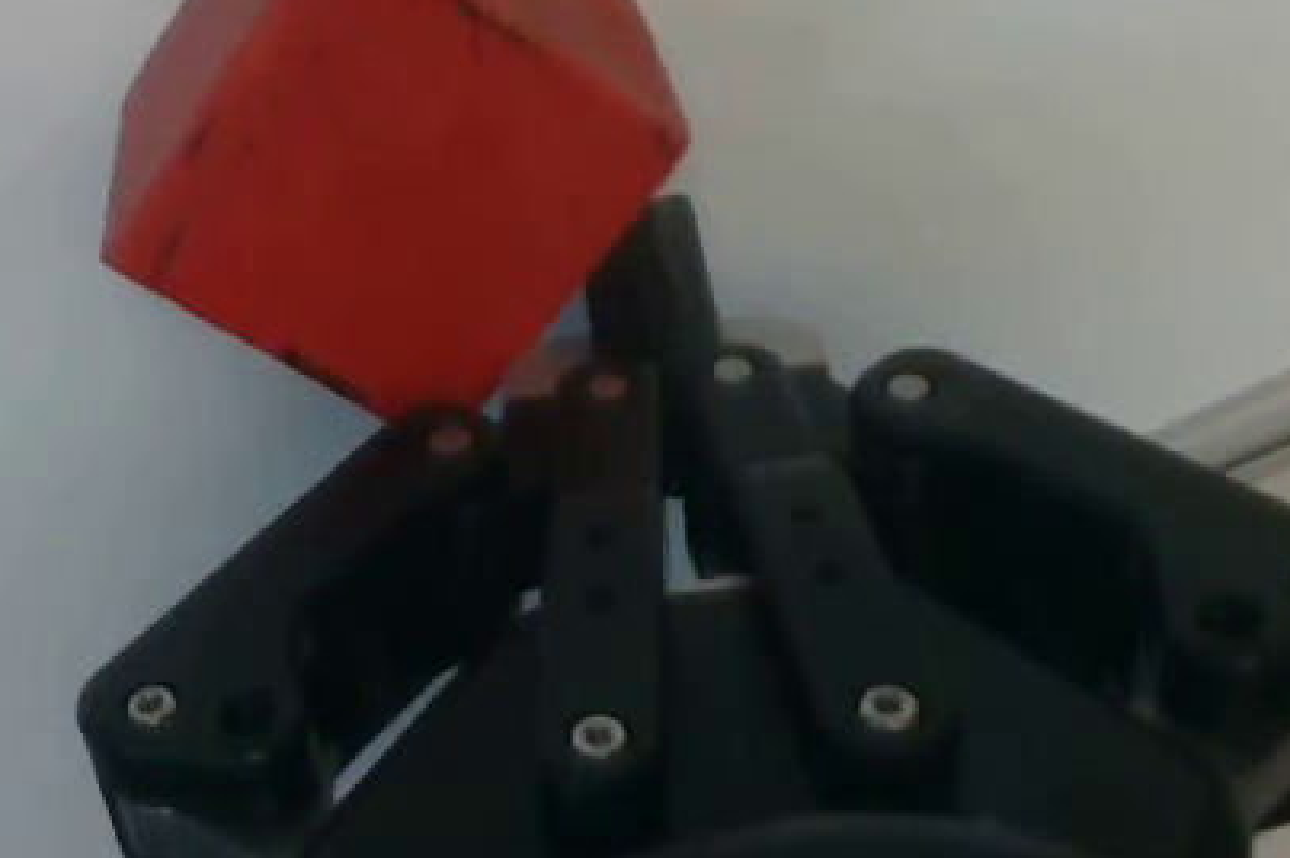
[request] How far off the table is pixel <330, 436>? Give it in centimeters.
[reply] 0.0
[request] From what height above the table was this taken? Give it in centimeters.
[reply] 24.8
